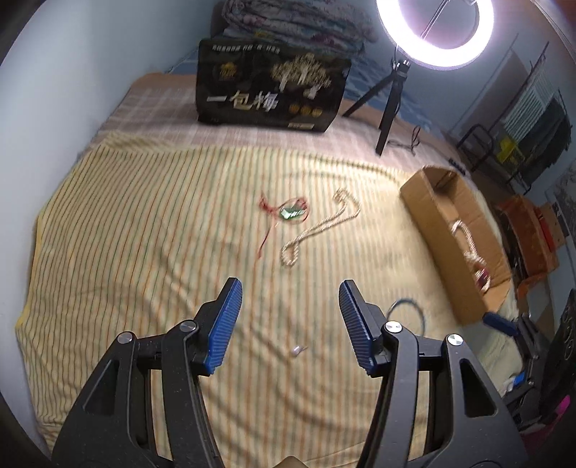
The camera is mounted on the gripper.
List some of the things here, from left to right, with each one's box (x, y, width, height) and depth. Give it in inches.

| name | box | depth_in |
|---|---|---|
| black printed box | [196, 39, 155, 93] | 11.0 |
| beige pearl necklace | [280, 188, 81, 79] | 9.6 |
| black tripod | [343, 59, 67, 97] | 12.0 |
| brown cardboard box | [400, 167, 112, 158] | 14.5 |

